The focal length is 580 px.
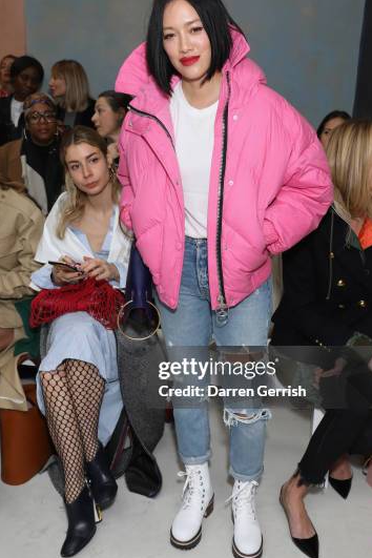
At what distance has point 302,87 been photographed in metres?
4.93

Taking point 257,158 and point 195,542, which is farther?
point 195,542

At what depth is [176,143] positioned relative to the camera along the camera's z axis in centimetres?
159

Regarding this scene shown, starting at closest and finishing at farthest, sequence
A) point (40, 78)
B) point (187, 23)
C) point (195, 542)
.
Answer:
point (187, 23), point (195, 542), point (40, 78)

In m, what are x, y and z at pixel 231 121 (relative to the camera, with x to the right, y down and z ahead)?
(0.12, -0.41, 1.51)

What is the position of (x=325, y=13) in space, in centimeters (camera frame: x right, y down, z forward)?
(114, -218, 472)

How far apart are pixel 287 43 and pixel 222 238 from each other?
3857 mm

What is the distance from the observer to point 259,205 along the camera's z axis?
1565 mm

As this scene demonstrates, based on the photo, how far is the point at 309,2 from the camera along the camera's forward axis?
4735 millimetres

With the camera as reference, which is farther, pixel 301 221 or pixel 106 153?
pixel 106 153

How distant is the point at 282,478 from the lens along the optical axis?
2225 millimetres

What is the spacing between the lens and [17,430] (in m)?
2.16

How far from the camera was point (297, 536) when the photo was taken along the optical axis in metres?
1.88

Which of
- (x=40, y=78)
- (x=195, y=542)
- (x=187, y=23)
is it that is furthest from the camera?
(x=40, y=78)

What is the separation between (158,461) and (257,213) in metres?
1.23

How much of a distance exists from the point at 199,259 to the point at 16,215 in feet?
2.99

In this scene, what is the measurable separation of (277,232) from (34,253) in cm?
104

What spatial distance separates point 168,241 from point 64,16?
434cm

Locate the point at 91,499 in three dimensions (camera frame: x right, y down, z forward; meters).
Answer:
(-0.31, 0.74, 1.96)

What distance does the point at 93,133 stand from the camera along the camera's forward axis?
2.15 metres

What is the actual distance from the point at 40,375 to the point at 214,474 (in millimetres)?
796

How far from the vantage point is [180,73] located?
61.3 inches

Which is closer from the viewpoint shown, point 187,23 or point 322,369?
point 187,23
